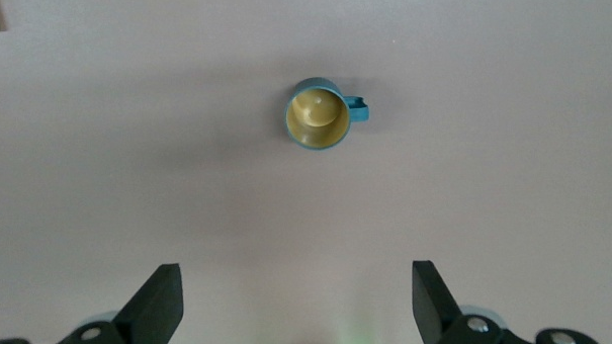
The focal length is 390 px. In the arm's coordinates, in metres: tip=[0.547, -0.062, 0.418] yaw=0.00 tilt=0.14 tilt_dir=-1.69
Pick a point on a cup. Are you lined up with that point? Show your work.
Cup: at (319, 114)
Where the gripper would land: (317, 95)
Gap right in the image ≈ 0.002 m
Gap up in the image ≈ -0.029 m
Image right, in the arm's axes = (cos(yaw), sin(yaw)) = (cos(0.00), sin(0.00)) = (1.000, 0.000)
Image up, in the arm's axes = (-sin(yaw), cos(yaw)) = (0.000, 1.000)
Move = gap right × image right + gap up × image up = 0.002 × (1.000, 0.000) + (-0.029) × (0.000, 1.000) = (0.002, -0.029) m
New position = tip + move = (0.547, -0.062) + (0.002, -0.029) = (0.549, -0.091) m
Distance to move = √(0.002² + (-0.029)²) = 0.029 m
Lined up (within 0.02 m)? 0.029 ≥ 0.02, so no
